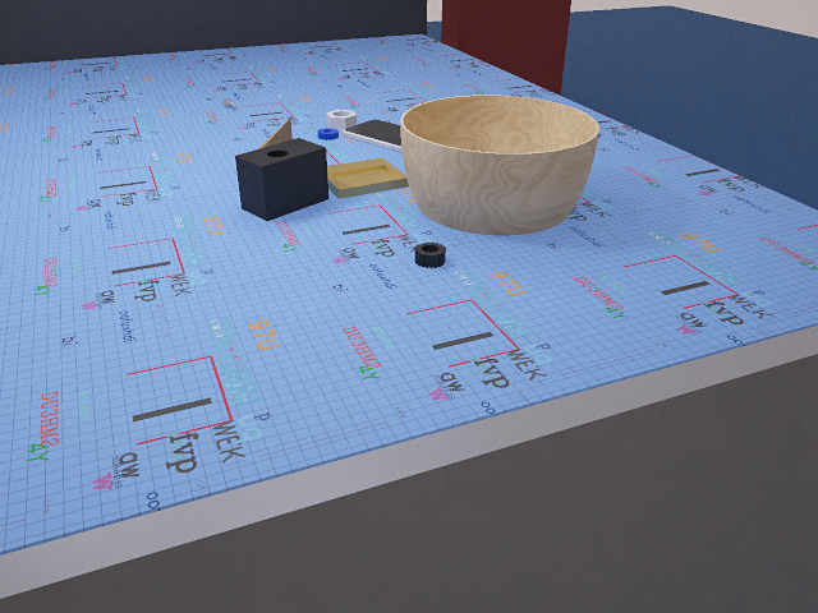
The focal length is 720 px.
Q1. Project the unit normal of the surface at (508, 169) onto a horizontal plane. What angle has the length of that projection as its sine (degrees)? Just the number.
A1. 88

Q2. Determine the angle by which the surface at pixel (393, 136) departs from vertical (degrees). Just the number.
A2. 90

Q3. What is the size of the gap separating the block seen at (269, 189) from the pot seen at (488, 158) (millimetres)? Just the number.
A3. 81

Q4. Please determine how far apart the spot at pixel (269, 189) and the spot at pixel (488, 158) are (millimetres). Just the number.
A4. 230

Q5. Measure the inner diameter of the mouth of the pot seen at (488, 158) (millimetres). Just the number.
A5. 201

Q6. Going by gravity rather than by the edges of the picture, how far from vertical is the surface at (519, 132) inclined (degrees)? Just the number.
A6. 8

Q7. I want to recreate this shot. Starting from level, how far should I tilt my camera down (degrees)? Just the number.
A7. 31

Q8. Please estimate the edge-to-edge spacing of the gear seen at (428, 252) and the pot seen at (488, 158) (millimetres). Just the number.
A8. 52

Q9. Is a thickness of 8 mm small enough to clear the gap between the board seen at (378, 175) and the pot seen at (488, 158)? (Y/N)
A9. Y.

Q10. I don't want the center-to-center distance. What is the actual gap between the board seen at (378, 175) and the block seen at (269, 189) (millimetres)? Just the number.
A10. 11

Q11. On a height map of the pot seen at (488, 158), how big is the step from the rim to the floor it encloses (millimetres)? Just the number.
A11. 88

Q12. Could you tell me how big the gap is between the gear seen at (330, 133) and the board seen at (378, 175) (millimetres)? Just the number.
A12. 122

